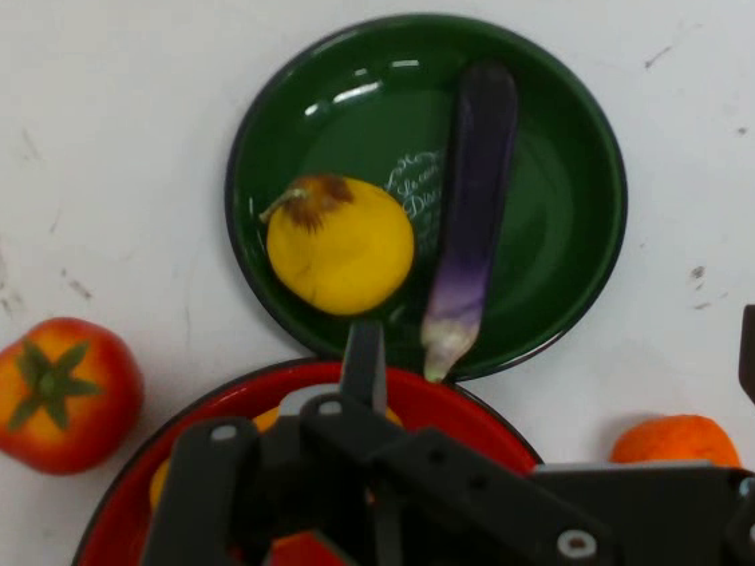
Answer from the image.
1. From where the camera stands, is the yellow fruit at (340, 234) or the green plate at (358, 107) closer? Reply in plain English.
Between the yellow fruit at (340, 234) and the green plate at (358, 107), the one that comes first in depth is the yellow fruit.
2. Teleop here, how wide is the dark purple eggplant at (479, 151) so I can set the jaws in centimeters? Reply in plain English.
Measured across, the dark purple eggplant at (479, 151) comes to 3cm.
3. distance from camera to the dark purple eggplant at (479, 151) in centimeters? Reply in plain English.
The camera is separated from the dark purple eggplant at (479, 151) by 45cm.
